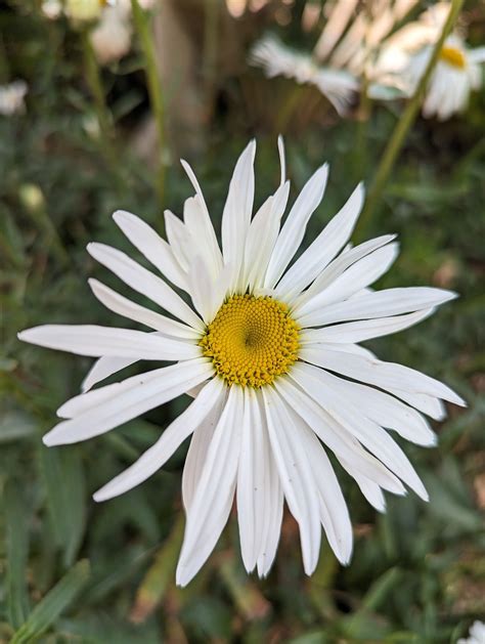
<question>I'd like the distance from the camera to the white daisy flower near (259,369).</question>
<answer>About 0.222 m from the camera.</answer>
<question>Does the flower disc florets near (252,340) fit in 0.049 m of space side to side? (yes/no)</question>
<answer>yes</answer>
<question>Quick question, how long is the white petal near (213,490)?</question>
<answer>close to 0.043 m</answer>
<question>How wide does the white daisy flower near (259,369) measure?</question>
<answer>Close to 0.093 m.</answer>
